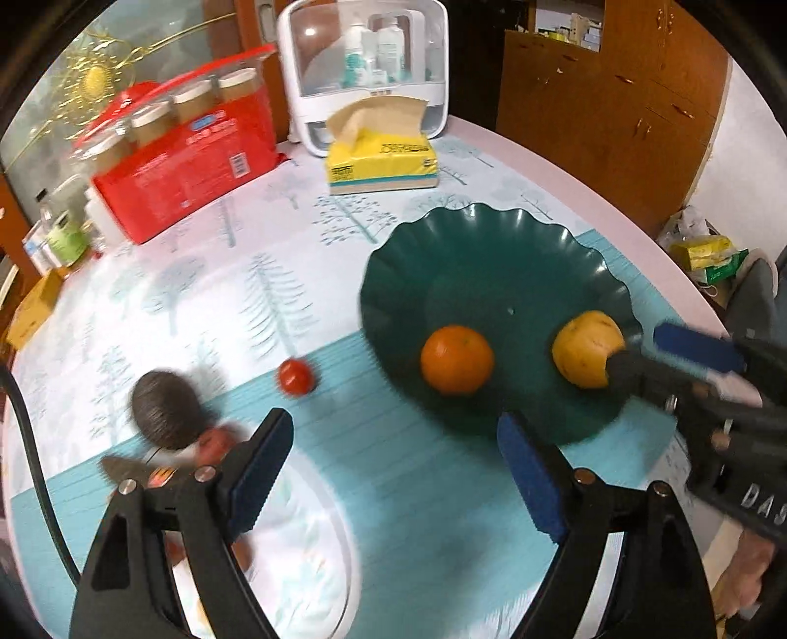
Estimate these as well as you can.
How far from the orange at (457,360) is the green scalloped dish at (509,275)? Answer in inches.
approximately 4.8 inches

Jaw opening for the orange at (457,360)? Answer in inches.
approximately 1.8 inches

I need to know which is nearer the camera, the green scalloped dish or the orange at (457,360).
the orange

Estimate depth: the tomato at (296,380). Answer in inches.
approximately 7.5 inches

